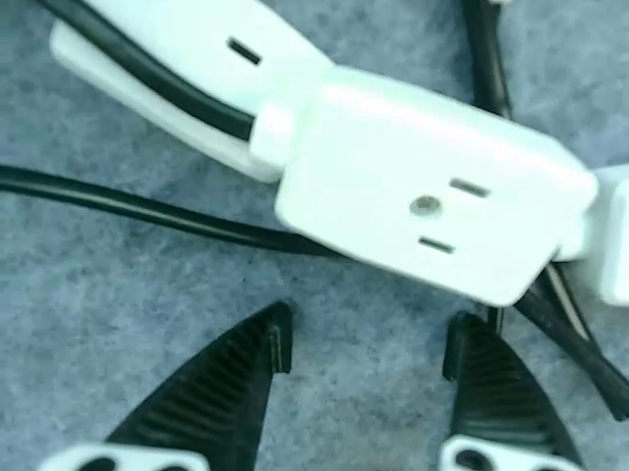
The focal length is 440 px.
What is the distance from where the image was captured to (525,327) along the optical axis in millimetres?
131

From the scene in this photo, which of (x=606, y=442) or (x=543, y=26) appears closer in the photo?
(x=543, y=26)

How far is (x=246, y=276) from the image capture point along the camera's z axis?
135 mm

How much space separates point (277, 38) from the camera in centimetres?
9.6

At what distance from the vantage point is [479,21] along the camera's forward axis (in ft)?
0.351

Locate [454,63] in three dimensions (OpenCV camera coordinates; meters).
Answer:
(0.034, -0.046, 0.118)

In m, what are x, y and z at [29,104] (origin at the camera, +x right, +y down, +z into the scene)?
(-0.085, -0.038, 0.128)

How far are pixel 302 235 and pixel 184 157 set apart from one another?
0.047 m

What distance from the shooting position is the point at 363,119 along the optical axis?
81mm

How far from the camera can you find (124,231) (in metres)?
0.136

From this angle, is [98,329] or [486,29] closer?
[486,29]

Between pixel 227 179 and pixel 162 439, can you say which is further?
pixel 227 179

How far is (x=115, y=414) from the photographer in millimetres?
151

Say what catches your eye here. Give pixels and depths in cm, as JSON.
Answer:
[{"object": "white socket block", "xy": [432, 196], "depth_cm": 8.7}]

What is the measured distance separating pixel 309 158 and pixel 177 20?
4.2cm

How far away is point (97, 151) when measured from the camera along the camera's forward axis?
0.428 feet

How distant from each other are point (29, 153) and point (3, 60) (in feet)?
0.088

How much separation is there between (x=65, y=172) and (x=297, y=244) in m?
0.077
